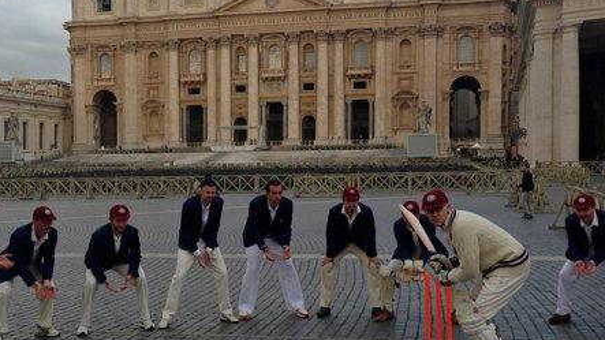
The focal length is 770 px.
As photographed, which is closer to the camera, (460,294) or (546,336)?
(460,294)

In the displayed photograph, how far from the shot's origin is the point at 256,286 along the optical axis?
29.0 feet

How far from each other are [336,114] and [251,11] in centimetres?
1253

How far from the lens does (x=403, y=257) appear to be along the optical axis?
857cm

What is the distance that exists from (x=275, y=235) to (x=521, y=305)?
3063 millimetres

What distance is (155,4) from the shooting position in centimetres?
7584

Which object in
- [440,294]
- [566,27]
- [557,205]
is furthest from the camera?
[566,27]

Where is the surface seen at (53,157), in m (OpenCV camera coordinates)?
(-22.67, -1.12, 69.01)

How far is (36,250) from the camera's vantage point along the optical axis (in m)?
7.54

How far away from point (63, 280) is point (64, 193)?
22156 millimetres

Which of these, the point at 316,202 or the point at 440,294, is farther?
the point at 316,202

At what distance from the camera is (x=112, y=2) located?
76.8 metres

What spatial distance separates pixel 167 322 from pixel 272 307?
155 cm

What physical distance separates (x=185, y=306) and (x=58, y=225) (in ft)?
36.5

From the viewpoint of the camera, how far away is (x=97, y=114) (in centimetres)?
7802

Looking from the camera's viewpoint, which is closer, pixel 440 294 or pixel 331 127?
pixel 440 294

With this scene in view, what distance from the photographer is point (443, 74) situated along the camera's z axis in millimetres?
70109

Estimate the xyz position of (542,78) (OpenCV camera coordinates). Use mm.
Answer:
(10090, -3848, 32685)

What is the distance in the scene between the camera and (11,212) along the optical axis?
952 inches

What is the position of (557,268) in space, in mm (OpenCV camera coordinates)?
(3905, 1505, 11919)

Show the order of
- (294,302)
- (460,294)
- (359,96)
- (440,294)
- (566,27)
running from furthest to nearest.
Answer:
(359,96), (566,27), (294,302), (440,294), (460,294)

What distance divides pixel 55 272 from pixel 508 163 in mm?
37127

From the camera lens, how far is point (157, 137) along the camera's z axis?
75687 millimetres
